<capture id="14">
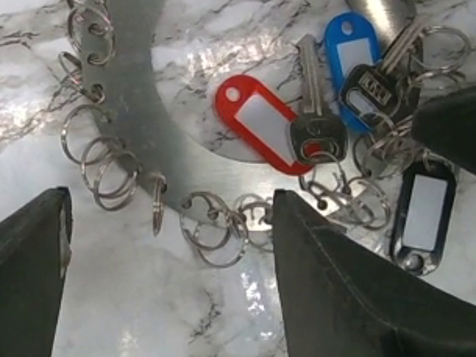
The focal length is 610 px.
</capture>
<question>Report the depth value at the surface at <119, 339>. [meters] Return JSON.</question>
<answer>{"estimate_m": 0.238}</answer>
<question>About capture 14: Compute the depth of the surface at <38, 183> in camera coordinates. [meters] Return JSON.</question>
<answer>{"estimate_m": 0.227}</answer>
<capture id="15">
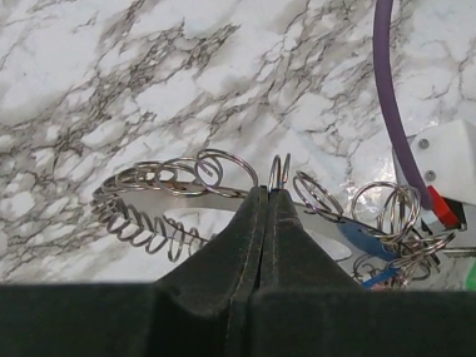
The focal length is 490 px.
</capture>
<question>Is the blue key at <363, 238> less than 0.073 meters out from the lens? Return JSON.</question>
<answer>{"estimate": false}</answer>
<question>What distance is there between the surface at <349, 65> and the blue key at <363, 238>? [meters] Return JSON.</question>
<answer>{"estimate_m": 0.315}</answer>
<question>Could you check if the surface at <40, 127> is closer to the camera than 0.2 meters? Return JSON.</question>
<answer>{"estimate": false}</answer>
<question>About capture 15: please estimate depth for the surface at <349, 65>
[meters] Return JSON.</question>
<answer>{"estimate_m": 0.453}</answer>
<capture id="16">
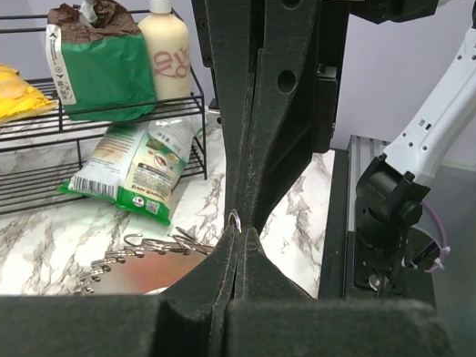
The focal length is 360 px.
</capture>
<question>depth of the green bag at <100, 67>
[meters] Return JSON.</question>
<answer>{"estimate_m": 0.491}</answer>
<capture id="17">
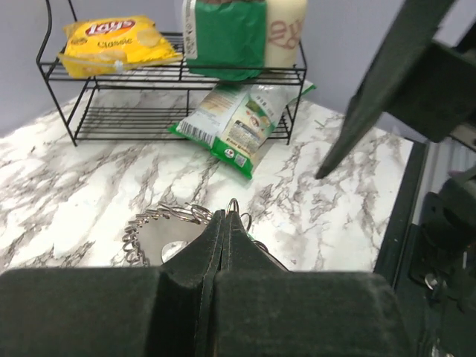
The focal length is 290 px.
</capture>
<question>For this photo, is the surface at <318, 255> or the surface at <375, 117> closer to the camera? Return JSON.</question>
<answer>{"estimate": "surface at <375, 117>"}</answer>
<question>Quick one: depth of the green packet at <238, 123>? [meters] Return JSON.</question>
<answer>{"estimate_m": 0.514}</answer>
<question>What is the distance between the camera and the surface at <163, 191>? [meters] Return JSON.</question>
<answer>{"estimate_m": 0.507}</answer>
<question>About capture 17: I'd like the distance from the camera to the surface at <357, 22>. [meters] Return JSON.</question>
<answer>{"estimate_m": 0.608}</answer>
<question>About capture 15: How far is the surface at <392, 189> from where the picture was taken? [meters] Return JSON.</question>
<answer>{"estimate_m": 0.393}</answer>
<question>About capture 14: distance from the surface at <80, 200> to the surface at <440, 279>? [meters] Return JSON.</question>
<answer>{"estimate_m": 0.154}</answer>
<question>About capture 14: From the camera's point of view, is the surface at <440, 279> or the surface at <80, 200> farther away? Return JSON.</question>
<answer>{"estimate": "surface at <440, 279>"}</answer>
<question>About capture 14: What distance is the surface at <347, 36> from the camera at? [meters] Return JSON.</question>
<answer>{"estimate_m": 0.247}</answer>
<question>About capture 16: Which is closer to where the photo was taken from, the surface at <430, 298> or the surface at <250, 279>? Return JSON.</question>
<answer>{"estimate": "surface at <250, 279>"}</answer>
